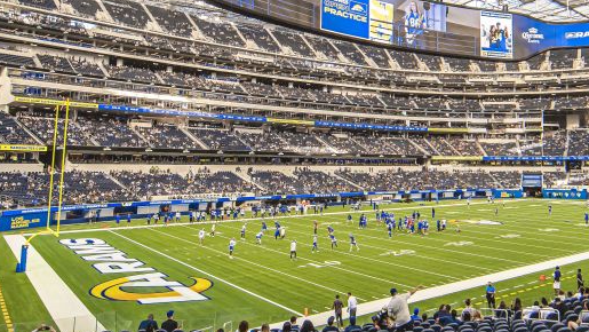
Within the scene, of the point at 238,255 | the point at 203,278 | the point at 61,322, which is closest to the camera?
the point at 61,322

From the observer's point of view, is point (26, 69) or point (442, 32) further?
point (26, 69)

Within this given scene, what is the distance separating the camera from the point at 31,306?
20.9m

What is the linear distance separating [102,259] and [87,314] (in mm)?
9048

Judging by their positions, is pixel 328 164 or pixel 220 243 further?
pixel 328 164

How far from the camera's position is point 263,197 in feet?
173

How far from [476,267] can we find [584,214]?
2120 cm

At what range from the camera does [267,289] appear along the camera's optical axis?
22.9m

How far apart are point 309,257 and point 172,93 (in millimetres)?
37949

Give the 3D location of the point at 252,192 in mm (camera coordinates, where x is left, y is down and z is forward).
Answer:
(3353, 2273, 54479)

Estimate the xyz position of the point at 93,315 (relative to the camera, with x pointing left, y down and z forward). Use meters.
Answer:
(6.04, 4.57, 19.76)

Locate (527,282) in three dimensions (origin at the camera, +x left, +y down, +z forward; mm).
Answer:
(-9635, 4720, 22519)

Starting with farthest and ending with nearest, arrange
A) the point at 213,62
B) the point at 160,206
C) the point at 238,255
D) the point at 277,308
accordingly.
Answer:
1. the point at 213,62
2. the point at 160,206
3. the point at 238,255
4. the point at 277,308

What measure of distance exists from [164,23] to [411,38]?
2109 inches

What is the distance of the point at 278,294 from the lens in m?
22.0

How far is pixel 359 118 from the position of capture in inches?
3051

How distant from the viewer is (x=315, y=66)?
251 ft

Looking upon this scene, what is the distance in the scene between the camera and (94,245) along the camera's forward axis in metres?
32.7

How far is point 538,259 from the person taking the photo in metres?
26.8

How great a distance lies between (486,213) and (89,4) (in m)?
45.2

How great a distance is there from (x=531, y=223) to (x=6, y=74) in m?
45.8

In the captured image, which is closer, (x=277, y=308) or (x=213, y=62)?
(x=277, y=308)

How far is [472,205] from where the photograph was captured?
55.5 meters
